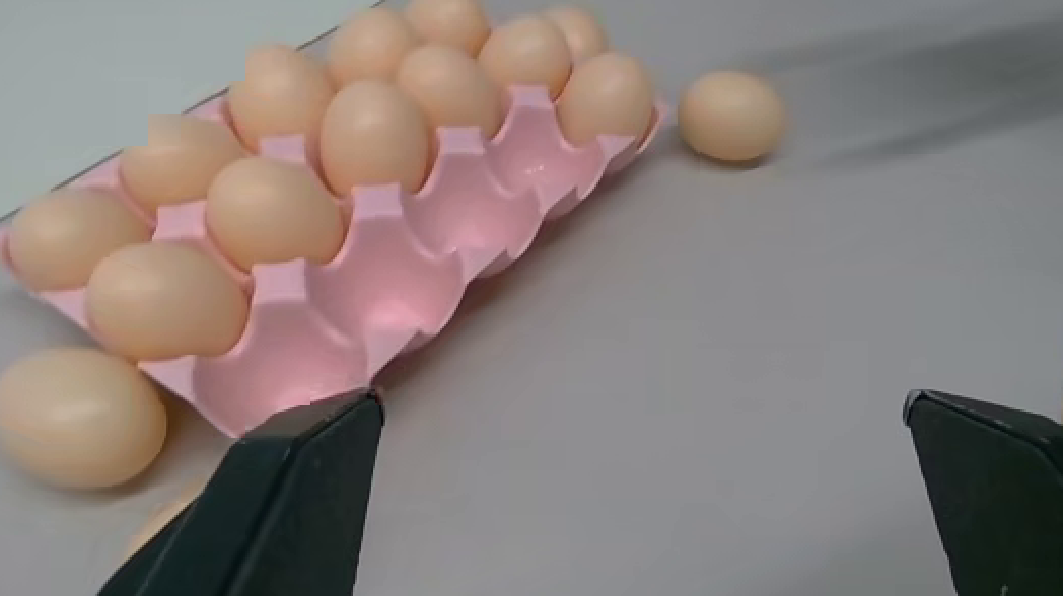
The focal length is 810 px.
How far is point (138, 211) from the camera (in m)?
0.268
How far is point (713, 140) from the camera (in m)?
0.353
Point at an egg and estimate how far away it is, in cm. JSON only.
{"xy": [76, 414], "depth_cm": 21.8}
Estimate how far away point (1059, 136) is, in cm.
40.4
